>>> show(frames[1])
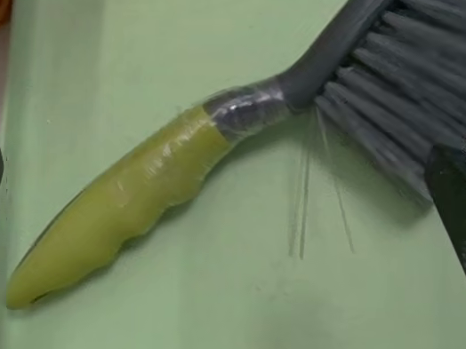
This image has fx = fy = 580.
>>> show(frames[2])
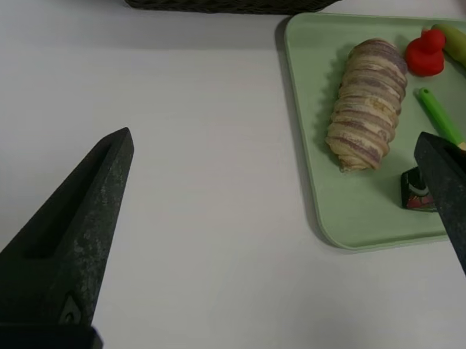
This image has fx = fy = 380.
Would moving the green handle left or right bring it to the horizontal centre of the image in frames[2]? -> left
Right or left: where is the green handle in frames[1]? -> left
